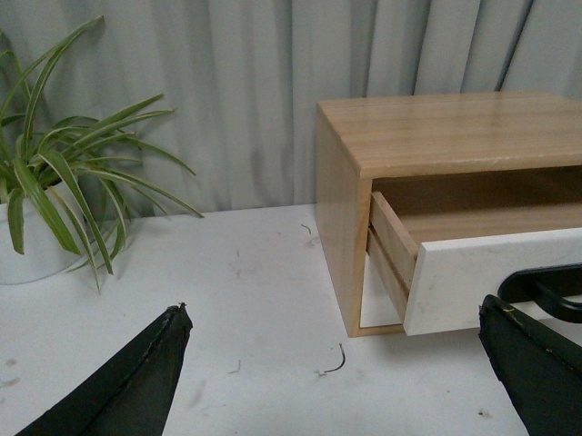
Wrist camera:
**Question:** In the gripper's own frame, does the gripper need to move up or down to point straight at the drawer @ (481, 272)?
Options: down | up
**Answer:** down

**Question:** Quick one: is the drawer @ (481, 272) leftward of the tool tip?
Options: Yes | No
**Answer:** No

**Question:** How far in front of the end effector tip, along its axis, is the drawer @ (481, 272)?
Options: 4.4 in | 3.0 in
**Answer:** 4.4 in

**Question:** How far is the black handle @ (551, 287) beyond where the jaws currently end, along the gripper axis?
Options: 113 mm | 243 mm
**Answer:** 113 mm

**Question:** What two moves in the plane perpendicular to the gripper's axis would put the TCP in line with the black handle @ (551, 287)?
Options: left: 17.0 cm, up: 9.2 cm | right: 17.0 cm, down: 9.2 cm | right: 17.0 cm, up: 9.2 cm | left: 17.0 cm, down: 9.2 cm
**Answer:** right: 17.0 cm, down: 9.2 cm

